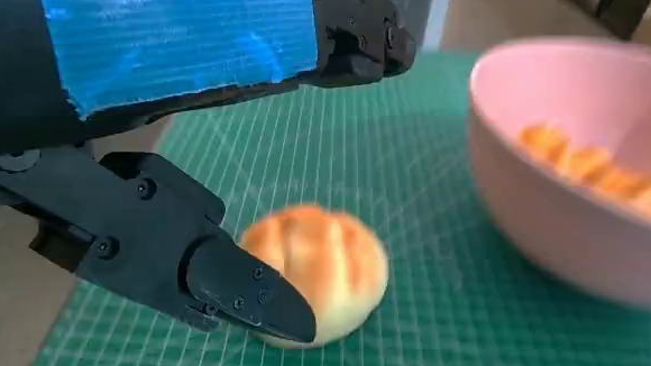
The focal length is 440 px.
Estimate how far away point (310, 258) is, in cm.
20.9
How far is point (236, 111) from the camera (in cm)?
38.4
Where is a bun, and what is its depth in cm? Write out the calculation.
Pixel: (322, 270)
Opposite edges: (304, 204), (332, 340)
Size in pixels = sqrt((332 - 304)**2 + (340 - 204)**2) = 139 px
Physical size ~ 7.0 cm
Depth = focal length * physical size / size in pixels = 440 * 7.0 / 139 = 22.2 cm
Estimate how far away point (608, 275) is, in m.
0.20
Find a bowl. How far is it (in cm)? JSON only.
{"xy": [567, 185], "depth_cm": 18.5}
